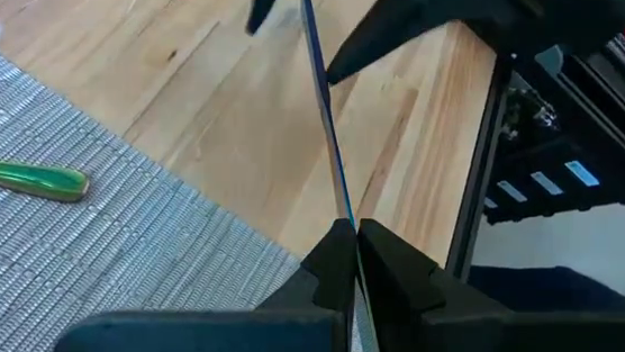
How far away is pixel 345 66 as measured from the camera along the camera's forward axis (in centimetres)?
17.9

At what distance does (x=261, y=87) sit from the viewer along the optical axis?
0.23 meters

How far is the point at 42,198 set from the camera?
0.16 meters

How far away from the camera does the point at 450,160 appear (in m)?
0.28

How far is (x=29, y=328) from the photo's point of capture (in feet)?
0.46

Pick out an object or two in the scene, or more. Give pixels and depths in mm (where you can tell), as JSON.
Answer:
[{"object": "black frame rail", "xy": [478, 179], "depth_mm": 286}, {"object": "cutlery", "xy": [335, 155]}]

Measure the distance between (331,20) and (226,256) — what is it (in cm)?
19.5

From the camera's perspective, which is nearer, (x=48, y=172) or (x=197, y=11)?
(x=48, y=172)

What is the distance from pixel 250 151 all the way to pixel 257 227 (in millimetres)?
44

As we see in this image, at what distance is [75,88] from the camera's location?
0.18 meters

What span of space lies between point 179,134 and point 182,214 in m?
0.04

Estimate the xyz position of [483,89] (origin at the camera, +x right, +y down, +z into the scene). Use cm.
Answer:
(15.9, -8.0, 33.0)

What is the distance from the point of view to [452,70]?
316mm

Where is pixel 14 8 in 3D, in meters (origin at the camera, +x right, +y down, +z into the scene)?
(-0.143, -0.081, 0.177)

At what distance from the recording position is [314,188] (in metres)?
0.22

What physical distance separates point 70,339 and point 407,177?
236 mm

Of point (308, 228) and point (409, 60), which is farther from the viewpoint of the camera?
point (409, 60)

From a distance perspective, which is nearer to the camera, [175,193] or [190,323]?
[190,323]
